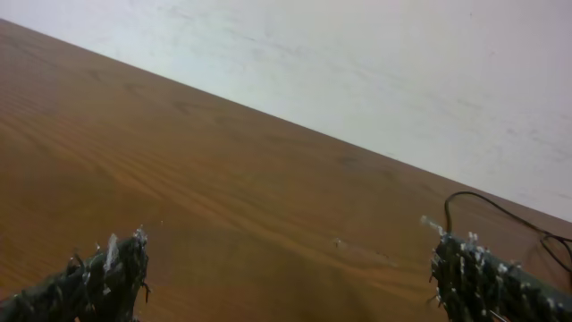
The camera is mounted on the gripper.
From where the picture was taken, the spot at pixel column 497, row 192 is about 59 centimeters away.
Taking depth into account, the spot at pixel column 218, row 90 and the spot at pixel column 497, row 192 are 63 centimeters apart.
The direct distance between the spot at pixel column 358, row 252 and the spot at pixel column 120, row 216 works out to 27 centimeters.
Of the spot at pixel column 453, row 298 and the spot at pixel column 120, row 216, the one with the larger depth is the spot at pixel column 120, row 216.
